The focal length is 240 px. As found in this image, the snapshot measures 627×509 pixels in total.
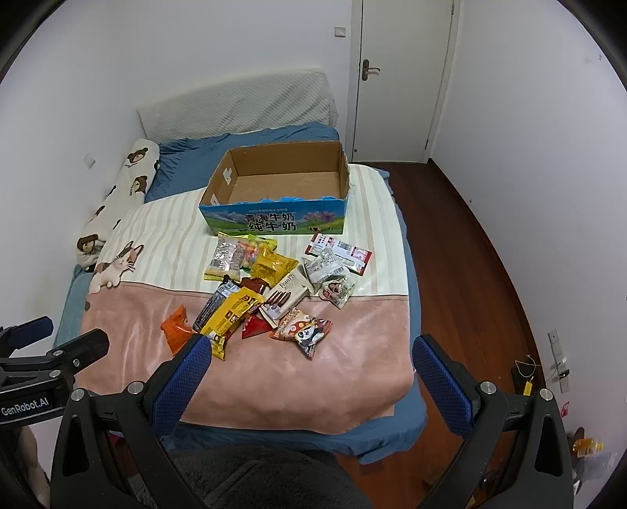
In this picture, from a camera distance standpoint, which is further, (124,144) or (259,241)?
(124,144)

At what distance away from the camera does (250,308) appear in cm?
48.0

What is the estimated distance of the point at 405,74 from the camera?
1288mm

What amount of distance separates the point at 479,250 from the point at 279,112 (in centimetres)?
183.5

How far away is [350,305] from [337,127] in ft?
5.563

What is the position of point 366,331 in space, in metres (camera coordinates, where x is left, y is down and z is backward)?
(-0.104, 0.141, -0.471)

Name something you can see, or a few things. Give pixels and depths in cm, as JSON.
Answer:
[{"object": "panda-print packet", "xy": [304, 331], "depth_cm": 45.6}, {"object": "closed door", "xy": [400, 78], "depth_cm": 132.8}, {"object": "box", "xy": [274, 188], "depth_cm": 67.6}]

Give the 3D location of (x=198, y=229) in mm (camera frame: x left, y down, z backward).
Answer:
(319, -90, -595)

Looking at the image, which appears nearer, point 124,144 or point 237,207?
point 237,207

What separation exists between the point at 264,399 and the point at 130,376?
330mm

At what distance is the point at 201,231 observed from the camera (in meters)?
0.590

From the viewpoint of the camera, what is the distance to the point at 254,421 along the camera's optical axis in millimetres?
411

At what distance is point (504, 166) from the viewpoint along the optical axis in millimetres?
1116

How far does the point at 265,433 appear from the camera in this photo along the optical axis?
1.517ft

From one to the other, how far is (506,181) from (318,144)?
1.361 metres

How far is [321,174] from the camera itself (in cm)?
70.3

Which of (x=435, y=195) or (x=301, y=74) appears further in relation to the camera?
(x=435, y=195)

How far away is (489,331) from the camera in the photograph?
3.901 ft
